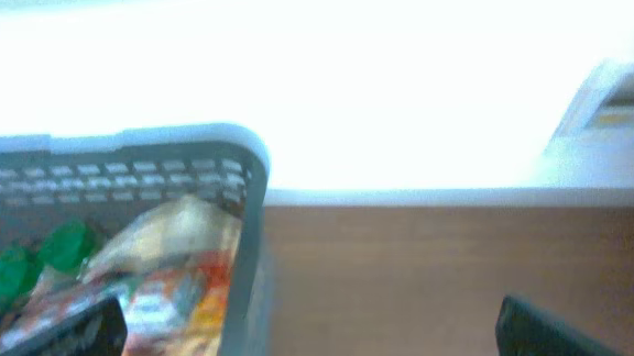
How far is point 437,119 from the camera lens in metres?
0.503

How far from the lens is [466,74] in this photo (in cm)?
44.7

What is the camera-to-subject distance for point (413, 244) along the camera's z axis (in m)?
0.595

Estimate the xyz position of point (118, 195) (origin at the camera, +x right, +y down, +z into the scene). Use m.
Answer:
(-0.256, 0.022, 0.456)

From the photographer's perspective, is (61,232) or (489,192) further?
(489,192)

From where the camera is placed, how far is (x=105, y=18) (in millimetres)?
434

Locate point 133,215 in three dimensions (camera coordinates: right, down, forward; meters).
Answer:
(-0.248, 0.052, 0.479)

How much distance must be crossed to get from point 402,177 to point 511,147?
0.554 feet

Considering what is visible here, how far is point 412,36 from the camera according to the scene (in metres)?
0.418

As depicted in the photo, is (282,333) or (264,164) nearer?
(264,164)

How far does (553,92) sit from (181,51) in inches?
18.79

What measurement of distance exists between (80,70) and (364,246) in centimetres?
50.0

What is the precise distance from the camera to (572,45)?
0.403 meters

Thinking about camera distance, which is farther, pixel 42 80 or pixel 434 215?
pixel 434 215

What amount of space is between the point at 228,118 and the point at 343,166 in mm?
201

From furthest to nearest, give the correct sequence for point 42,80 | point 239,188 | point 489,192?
point 489,192, point 42,80, point 239,188

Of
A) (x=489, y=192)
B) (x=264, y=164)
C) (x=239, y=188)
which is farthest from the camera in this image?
(x=489, y=192)

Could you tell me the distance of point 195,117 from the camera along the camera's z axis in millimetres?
543

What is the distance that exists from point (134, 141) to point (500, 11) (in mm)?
426

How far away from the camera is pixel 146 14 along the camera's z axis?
16.79 inches

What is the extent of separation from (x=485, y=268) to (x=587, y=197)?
8.84 inches

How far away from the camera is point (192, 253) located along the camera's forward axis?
1.270ft

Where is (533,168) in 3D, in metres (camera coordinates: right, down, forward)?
(0.339, -0.014, 0.558)
